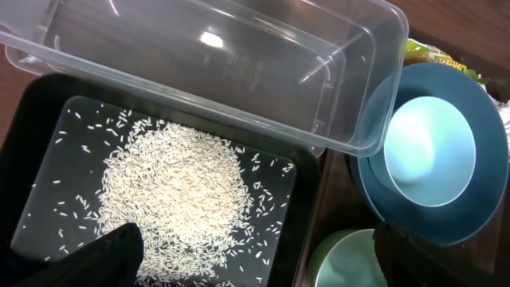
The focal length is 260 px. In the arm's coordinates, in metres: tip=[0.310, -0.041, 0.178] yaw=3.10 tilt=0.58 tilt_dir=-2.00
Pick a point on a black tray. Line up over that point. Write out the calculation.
Black tray: pixel (49, 92)
Spot straight below the gripper: (214, 189)
Gap right in the image: about -0.152 m
Gap up in the image: about 0.089 m
Image right, in the arm's axes = (cos(yaw), sin(yaw)) = (cos(3.10), sin(3.10)) = (-0.999, 0.042)
Image up, in the arm's axes = (-sin(yaw), cos(yaw)) = (-0.042, -0.999)
Move = gap right * image right + gap up * image up = -0.152 * (-0.999, 0.042) + 0.089 * (-0.042, -0.999) = (0.148, -0.095) m
Target = tip + move = (0.310, -0.041) + (0.148, -0.095) = (0.458, -0.136) m
Distance to move = sqrt(0.148^2 + (-0.095)^2) = 0.176 m
Lined up before the move (within 0.02 m)? 0.176 >= 0.02, so no
